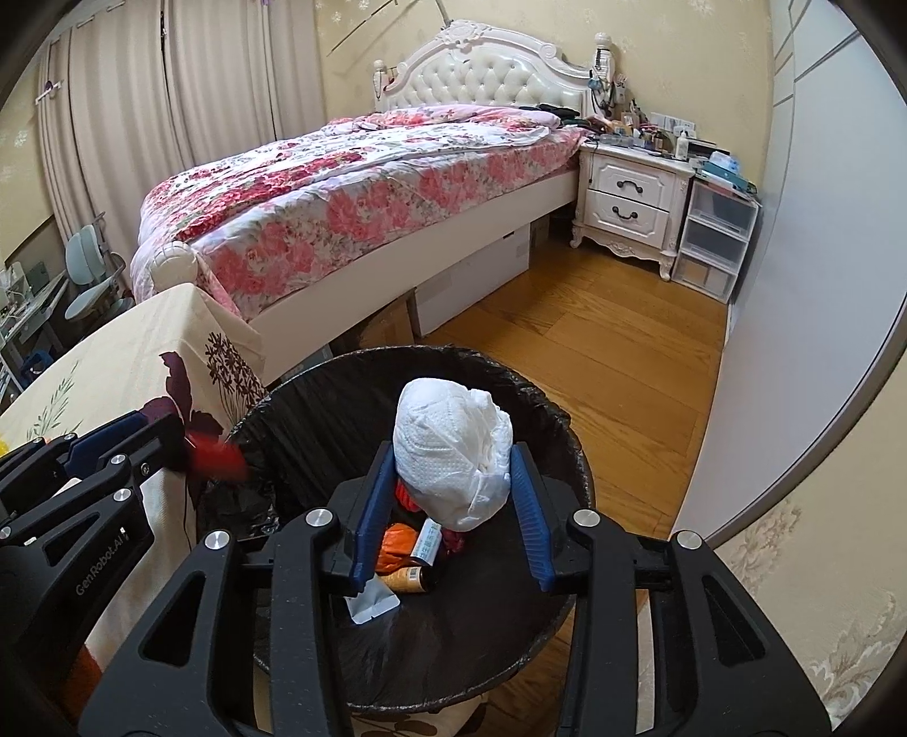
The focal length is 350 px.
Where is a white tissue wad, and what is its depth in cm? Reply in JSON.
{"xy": [452, 436], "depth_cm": 10.7}
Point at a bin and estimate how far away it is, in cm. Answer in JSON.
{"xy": [458, 640], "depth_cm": 17.2}
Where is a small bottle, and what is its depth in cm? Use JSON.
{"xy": [681, 152], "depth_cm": 115.5}
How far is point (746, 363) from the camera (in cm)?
67.2
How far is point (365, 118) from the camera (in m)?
1.677
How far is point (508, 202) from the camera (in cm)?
113.9
